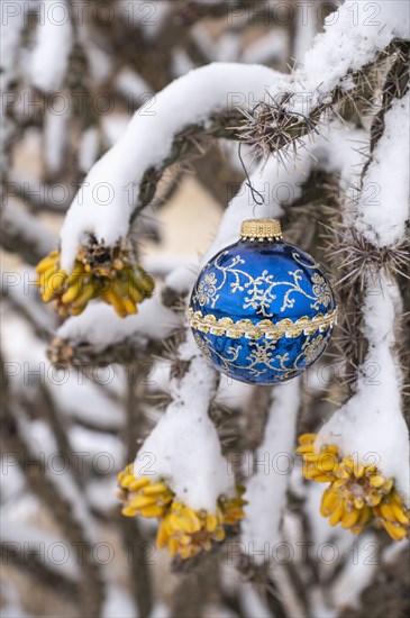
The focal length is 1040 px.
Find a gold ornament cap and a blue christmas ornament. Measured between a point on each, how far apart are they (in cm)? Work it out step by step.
Gold ornament cap: pixel (261, 229), depth ≈ 49.2 cm
Blue christmas ornament: pixel (262, 307), depth ≈ 47.4 cm
Gap across the image ≈ 3.7 cm
Depth gap = 49.2 - 47.4 = 1.8 cm
Total distance = √(gap across the image² + depth gap²) = √(3.7² + 1.8²) = 4.1 cm
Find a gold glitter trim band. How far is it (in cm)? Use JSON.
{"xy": [261, 326], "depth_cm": 47.4}
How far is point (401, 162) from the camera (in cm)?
49.1
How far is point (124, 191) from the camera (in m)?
0.534
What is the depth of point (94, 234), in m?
0.519
